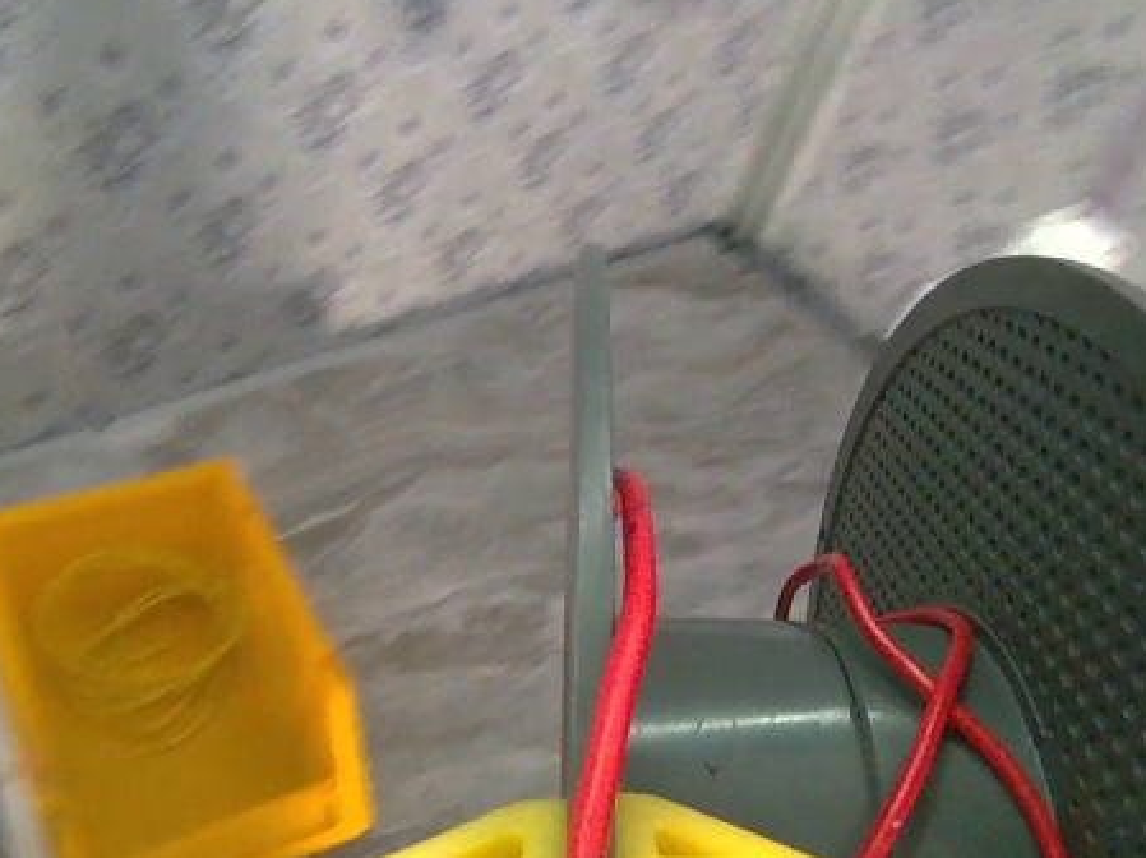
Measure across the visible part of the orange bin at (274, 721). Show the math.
Actual span: about 12.1 cm
Opposite edges: (22, 737), (329, 643)
Span in pixels = sqrt((329 - 22)^2 + (737 - 643)^2) = 321 px
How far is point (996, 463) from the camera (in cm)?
14.6
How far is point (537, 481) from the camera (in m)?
0.631
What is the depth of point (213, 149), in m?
0.523
